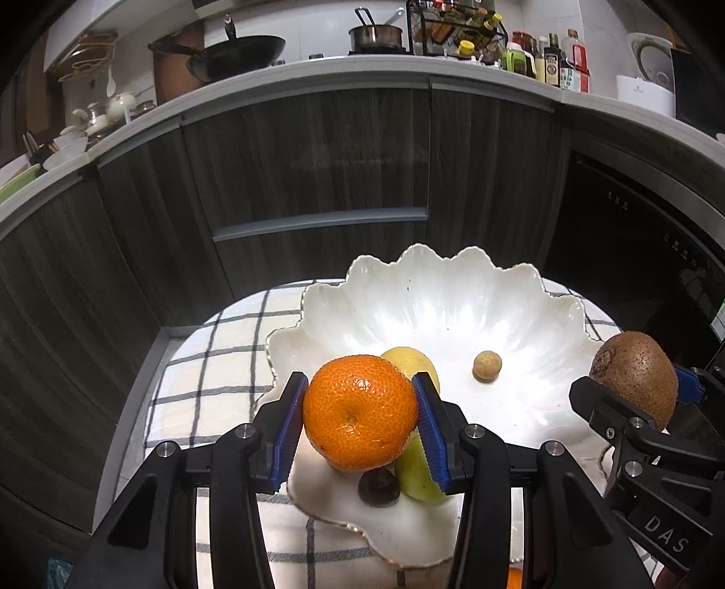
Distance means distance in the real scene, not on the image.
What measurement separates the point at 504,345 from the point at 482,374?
54 mm

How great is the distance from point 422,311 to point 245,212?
0.571m

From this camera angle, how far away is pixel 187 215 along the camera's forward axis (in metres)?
0.631

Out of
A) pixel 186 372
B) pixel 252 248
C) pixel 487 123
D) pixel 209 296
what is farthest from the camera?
pixel 209 296

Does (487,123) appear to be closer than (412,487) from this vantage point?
No

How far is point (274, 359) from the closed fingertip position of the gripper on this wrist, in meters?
0.093

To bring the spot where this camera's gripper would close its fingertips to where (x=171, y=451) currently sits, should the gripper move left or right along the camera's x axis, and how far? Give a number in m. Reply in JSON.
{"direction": "left", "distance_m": 0.054}

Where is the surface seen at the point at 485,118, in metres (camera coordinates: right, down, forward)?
(0.300, -0.449, 0.502)

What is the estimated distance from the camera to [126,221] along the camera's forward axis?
0.605m

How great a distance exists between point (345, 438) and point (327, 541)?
0.435ft

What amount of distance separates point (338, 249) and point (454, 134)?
0.427 m

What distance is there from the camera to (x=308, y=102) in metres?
0.483

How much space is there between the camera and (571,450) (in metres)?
0.147

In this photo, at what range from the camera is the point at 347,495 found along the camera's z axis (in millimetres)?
148

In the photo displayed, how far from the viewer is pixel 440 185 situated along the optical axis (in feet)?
2.055

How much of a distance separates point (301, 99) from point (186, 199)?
0.395m

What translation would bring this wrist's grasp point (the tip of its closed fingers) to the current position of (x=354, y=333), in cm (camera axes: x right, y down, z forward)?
(-0.5, -1.0, 13.5)

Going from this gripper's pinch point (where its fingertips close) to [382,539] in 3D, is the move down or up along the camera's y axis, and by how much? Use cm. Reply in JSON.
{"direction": "down", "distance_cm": 8.9}

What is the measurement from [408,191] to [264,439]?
0.673 m

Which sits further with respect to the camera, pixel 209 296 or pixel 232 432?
pixel 209 296

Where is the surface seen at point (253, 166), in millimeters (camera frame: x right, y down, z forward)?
(-254, -338, 574)

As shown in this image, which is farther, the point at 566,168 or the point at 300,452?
the point at 566,168

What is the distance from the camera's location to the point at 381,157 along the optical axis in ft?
1.913

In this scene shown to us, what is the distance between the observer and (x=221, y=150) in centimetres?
53.3

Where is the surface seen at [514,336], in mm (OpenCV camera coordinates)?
(159, 30, 252)

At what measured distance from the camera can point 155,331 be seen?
2.834ft

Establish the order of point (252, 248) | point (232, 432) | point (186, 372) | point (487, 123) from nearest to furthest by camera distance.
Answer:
point (232, 432) < point (186, 372) < point (487, 123) < point (252, 248)
